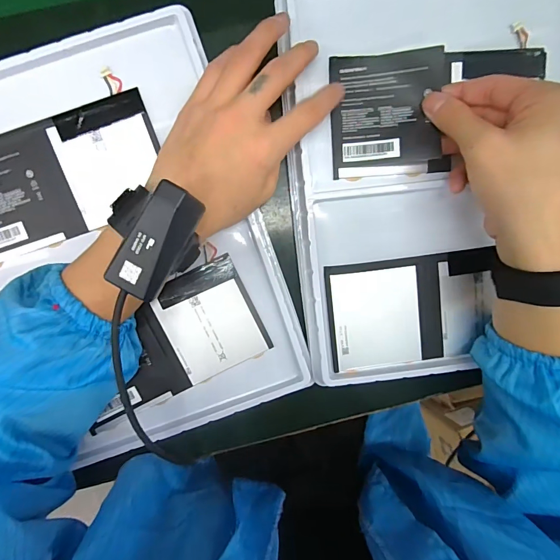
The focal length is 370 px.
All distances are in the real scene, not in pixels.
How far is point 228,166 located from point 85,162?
12.9 cm

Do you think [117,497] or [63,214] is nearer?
[117,497]

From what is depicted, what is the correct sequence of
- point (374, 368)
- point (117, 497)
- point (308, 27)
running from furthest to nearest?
point (374, 368)
point (308, 27)
point (117, 497)

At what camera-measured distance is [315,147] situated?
297 mm

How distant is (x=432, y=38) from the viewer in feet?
0.995

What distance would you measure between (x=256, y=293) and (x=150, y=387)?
0.123 meters

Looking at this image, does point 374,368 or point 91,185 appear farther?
point 374,368

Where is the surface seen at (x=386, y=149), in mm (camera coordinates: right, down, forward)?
(83, -102, 293)

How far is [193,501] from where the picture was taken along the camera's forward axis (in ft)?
0.959

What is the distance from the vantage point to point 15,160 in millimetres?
280

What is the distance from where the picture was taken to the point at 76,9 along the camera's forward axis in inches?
11.16

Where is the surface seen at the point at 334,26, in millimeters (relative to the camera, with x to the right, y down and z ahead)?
(41, -195, 288)

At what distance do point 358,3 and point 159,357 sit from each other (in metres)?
0.325

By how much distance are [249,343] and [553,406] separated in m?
0.221

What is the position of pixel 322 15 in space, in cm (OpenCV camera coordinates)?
(3.2, -20.1, 28.3)

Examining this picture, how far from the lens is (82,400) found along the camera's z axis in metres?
0.285

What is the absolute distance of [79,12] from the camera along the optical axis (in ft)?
0.934

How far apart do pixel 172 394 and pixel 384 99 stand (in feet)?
0.980

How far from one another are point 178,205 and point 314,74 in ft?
0.549

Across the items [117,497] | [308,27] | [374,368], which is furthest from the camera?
[374,368]

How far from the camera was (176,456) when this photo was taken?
330 mm

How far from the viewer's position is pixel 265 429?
37.1 cm
